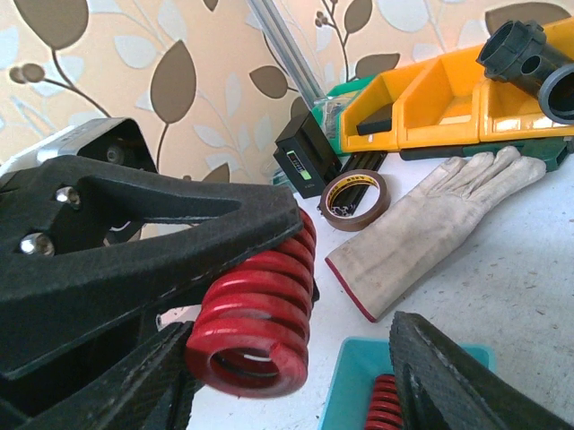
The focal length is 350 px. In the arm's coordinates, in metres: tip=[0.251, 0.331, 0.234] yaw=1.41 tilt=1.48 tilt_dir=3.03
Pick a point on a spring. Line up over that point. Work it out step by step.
Spring: pixel (256, 317)
Spot straight below the gripper: (287, 333)
Gap right in the picture ≈ 0.004 m
Gap up in the picture ≈ -0.010 m, ignoring height (the point only appears above the landing spot because of the viewpoint)
Picture right, in the arm's axes = (cos(yaw), sin(yaw)) = (cos(1.41), sin(1.41)) = (0.160, 0.987)
Picture up, in the arm's axes = (-sin(yaw), cos(yaw)) = (-0.987, 0.160)
Move = gap right × picture right + gap up × picture up = 0.004 × (0.160, 0.987) + (-0.010) × (-0.987, 0.160) = (0.011, 0.002) m
Target = tip + move = (0.251, 0.331) + (0.011, 0.002) = (0.262, 0.333) m
Length of the move = √(0.011² + 0.002²) = 0.011 m
Already lined up (within 0.02 m)? 0.011 < 0.02, so yes
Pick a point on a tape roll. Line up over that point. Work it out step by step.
Tape roll: pixel (358, 200)
Spot straight below the gripper: (287, 333)
Gap right in the picture ≈ -0.009 m, ignoring height (the point only appears right of the landing spot because of the viewpoint)
Gap up in the picture ≈ 0.394 m
Picture right, in the arm's axes = (cos(yaw), sin(yaw)) = (cos(1.41), sin(1.41)) = (0.160, 0.987)
Picture up, in the arm's axes = (-sin(yaw), cos(yaw)) = (-0.987, 0.160)
Move = gap right × picture right + gap up × picture up = -0.009 × (0.160, 0.987) + 0.394 × (-0.987, 0.160) = (-0.390, 0.054) m
Target = tip + move = (0.251, 0.331) + (-0.390, 0.054) = (-0.139, 0.385) m
Length of the move = √((-0.390)² + 0.054²) = 0.394 m
Already lined up (within 0.02 m)? 0.394 ≥ 0.02, so no
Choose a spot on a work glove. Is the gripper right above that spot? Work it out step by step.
Work glove: pixel (430, 225)
Spot straight below the gripper: (287, 333)
Gap right in the picture ≈ 0.060 m
Gap up in the picture ≈ 0.252 m
Picture right, in the arm's axes = (cos(yaw), sin(yaw)) = (cos(1.41), sin(1.41)) = (0.160, 0.987)
Picture up, in the arm's axes = (-sin(yaw), cos(yaw)) = (-0.987, 0.160)
Move = gap right × picture right + gap up × picture up = 0.060 × (0.160, 0.987) + 0.252 × (-0.987, 0.160) = (-0.239, 0.100) m
Target = tip + move = (0.251, 0.331) + (-0.239, 0.100) = (0.012, 0.431) m
Length of the move = √((-0.239)² + 0.100²) = 0.259 m
Lined up (within 0.02 m)? 0.259 ≥ 0.02, so no
